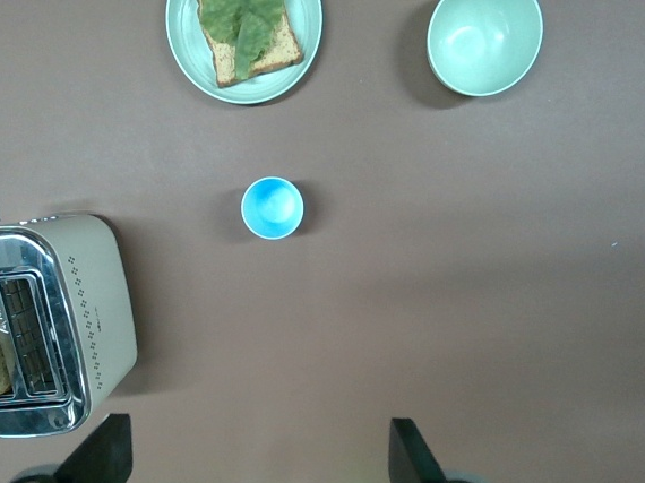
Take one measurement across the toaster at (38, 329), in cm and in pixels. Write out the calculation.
True size ≈ 25.1 cm
Opposite edges: (12, 224), (65, 433)
Size in pixels = sqrt((65 - 12)^2 + (433 - 224)^2) = 216 px
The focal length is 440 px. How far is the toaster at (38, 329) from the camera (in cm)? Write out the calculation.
Distance = focal length * true size / size in pixels = 440 * 25.1 / 216 = 51.1 cm
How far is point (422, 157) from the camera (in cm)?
60.1
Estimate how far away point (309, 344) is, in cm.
66.7
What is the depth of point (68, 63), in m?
0.589
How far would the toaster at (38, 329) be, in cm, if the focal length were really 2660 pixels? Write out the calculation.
Distance = focal length * true size / size in pixels = 2660 * 25.1 / 216 = 309.1 cm
